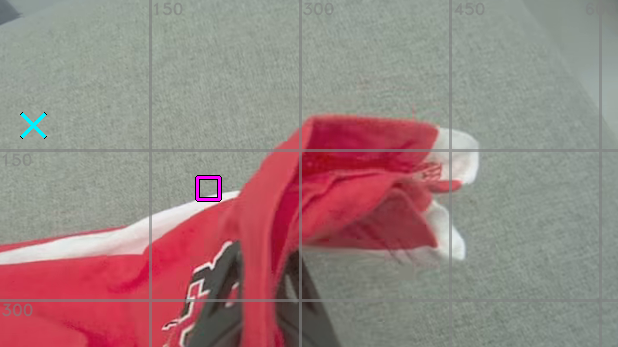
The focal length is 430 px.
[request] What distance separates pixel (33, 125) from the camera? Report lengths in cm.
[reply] 26.3
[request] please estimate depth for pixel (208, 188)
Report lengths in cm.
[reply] 23.9
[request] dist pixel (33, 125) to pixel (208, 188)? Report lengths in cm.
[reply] 13.3
